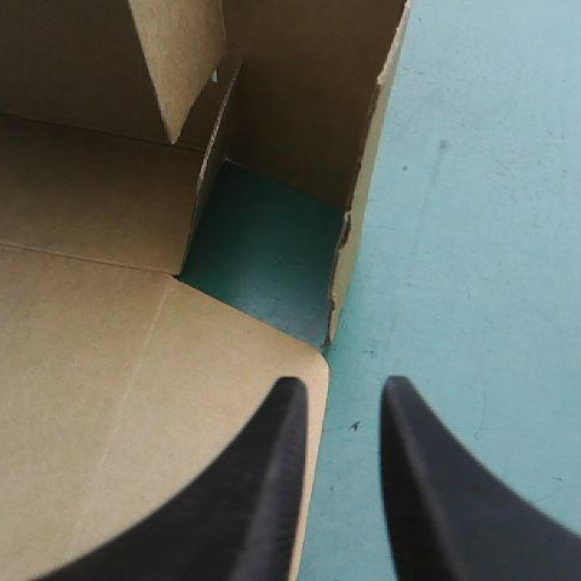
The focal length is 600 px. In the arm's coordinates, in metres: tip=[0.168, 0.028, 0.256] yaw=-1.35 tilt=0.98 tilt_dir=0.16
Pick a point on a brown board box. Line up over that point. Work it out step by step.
Brown board box: pixel (102, 380)
Going straight down, the gripper lands at: (293, 561)
Offset right in the picture ≈ -0.100 m
Offset up in the picture ≈ 0.078 m
Picture right, in the arm's axes = (cos(yaw), sin(yaw)) = (cos(-1.35), sin(-1.35)) = (0.219, -0.976)
Picture up, in the arm's axes = (-sin(yaw), cos(yaw)) = (0.976, 0.219)
Move = offset right · picture right + offset up · picture up = -0.100 · (0.219, -0.976) + 0.078 · (0.976, 0.219) = (0.054, 0.115) m
Goal = tip + move = (0.168, 0.028) + (0.054, 0.115) = (0.222, 0.143) m
Distance to move = √(0.054² + 0.115²) = 0.127 m
Lined up before the move (within 0.02 m)? 0.127 ≥ 0.02, so no
